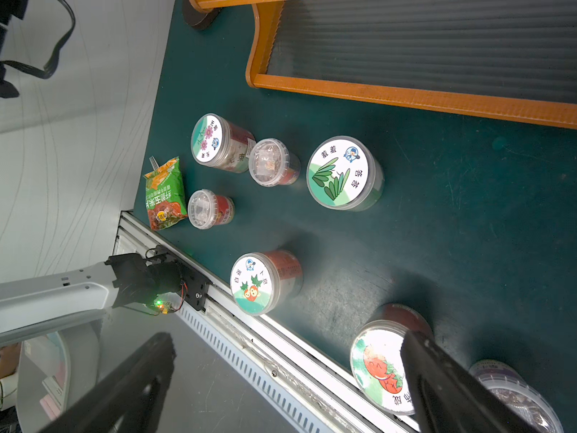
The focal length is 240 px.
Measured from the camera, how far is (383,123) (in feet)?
1.17

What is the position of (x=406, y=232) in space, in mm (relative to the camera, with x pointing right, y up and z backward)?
(161, -20, -336)

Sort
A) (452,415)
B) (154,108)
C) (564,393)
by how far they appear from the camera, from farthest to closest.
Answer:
(154,108), (564,393), (452,415)

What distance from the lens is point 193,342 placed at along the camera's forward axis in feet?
1.77

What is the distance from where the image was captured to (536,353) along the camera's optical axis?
0.27 meters

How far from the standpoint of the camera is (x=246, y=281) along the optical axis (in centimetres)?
35.9

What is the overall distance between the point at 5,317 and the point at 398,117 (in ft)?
1.93

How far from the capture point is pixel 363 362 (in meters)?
0.27

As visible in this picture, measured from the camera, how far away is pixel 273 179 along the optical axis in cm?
37.4

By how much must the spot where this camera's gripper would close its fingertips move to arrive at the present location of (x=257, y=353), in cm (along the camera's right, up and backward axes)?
(-5.5, -18.5, -35.3)

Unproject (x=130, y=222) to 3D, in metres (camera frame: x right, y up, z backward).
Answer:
(-0.461, -0.014, -0.698)

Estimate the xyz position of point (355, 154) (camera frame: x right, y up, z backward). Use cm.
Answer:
(7.9, 6.9, -28.7)

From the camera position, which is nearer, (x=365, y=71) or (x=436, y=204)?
(x=436, y=204)

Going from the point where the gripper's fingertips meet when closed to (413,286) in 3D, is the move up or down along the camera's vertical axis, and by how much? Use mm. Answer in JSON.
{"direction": "down", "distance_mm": 39}

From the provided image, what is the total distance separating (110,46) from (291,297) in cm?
68.3

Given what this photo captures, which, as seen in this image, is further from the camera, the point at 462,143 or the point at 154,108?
the point at 154,108

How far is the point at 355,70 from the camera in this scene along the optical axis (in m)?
0.38

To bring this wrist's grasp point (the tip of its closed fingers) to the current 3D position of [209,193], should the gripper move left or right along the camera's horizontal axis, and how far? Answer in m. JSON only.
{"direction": "left", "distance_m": 0.146}

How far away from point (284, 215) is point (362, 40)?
11.31 inches

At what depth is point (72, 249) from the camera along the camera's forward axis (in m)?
0.64

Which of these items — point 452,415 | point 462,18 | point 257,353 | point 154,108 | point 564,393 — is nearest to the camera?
point 452,415

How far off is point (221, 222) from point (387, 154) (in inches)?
12.55

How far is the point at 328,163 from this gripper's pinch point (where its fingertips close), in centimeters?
24.0

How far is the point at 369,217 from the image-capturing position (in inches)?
14.23

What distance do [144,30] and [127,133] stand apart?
246mm

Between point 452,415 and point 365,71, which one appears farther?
point 365,71

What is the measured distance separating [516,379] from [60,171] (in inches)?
33.96
